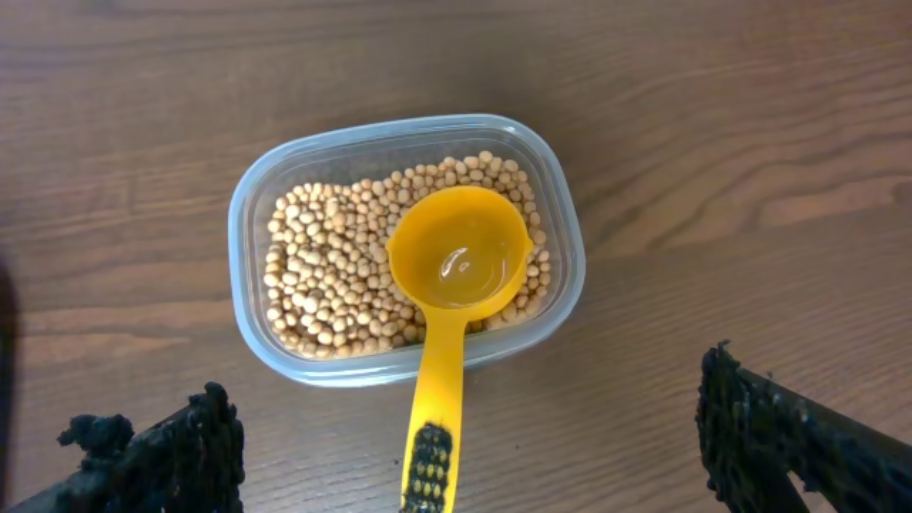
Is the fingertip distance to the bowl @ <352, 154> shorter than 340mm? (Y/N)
Y
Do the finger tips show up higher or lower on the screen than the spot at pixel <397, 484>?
higher
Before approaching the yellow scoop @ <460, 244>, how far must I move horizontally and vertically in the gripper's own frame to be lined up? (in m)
0.004m to the right, 0.022m down
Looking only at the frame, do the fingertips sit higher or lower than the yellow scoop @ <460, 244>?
lower
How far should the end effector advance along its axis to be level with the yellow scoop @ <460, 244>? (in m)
0.145m
